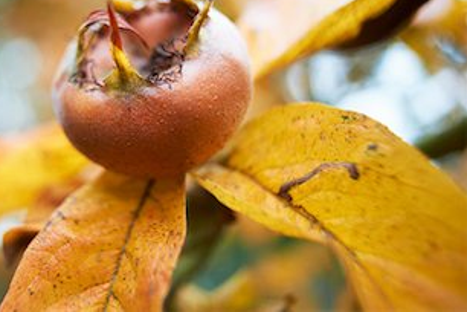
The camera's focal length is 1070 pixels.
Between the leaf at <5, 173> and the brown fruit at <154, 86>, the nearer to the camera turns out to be the brown fruit.
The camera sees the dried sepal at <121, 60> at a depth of 18.9 cm.
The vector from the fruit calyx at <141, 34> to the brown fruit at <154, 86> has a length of 2.4 cm.
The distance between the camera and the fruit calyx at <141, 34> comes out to 21.2 cm.
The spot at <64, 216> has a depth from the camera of 20.5 cm.
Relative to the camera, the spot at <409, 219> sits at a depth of 17.2 cm.
